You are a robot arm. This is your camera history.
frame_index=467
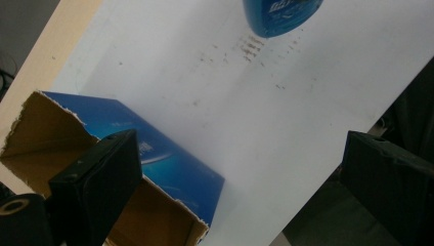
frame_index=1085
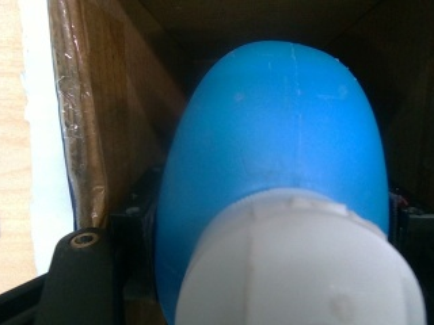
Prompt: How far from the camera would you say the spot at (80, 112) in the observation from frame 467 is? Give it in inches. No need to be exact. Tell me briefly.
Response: 11 inches, roughly.

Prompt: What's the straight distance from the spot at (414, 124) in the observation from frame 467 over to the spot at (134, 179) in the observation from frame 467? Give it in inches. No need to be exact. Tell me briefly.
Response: Best guess: 24 inches.

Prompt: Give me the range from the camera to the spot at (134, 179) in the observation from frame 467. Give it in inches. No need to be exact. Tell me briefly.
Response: It's 4 inches away.

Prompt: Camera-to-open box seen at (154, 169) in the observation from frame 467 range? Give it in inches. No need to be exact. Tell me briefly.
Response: I'd say 10 inches.

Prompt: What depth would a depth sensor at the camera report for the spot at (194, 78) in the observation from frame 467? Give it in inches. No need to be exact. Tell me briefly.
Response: It's roughly 15 inches from the lens.

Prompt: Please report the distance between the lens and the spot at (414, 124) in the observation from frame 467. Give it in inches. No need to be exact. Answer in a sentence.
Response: The camera is 19 inches from the spot at (414, 124) in the observation from frame 467.

